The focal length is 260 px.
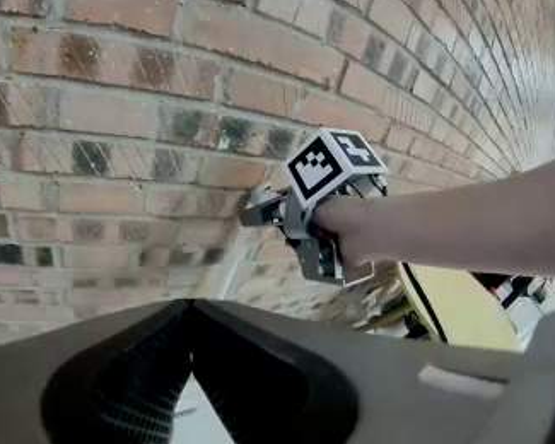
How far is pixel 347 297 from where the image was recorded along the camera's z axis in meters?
1.09

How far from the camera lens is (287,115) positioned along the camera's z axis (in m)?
0.36

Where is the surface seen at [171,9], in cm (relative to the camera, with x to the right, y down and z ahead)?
(-9.2, -21.8, 19.3)

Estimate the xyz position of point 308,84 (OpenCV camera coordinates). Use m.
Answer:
(0.053, -0.192, 0.349)

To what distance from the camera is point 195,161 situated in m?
0.33

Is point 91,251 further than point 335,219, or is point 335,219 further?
point 91,251

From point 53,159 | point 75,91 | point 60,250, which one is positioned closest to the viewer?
point 75,91

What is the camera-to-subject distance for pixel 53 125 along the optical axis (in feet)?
0.64

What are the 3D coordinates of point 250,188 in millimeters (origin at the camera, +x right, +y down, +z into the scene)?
(-43, -53, 418)

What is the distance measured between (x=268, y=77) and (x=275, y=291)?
1.806ft

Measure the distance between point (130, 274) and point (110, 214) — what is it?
0.15 m

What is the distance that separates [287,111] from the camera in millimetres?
360

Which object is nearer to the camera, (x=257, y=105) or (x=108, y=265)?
(x=257, y=105)

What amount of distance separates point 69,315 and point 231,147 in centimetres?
45.8

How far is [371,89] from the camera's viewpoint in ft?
1.39

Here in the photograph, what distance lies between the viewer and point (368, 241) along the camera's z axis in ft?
0.89

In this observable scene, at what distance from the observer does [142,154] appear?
28.1 cm

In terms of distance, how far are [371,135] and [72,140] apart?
1.663ft

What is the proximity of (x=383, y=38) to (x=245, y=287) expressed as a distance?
57.2 centimetres

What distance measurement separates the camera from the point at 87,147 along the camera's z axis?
0.768ft

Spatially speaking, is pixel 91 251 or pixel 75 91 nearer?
pixel 75 91

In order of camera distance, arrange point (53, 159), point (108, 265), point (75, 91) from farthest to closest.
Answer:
point (108, 265) → point (53, 159) → point (75, 91)

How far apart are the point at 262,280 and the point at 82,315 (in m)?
0.41
